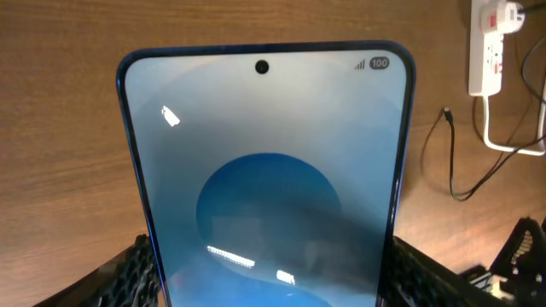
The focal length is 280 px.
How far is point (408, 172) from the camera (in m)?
0.477
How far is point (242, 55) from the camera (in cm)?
6.9
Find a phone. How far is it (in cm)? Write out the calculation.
Location: (266, 124)
Endpoints: (136, 173), (401, 173)
Apparent span = 401 - 136 = 265 px
Physical span: about 7.6 cm
Distance = focal length * physical span / apparent span = 280 * 7.6 / 265 = 8.0 cm
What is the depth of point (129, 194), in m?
0.307
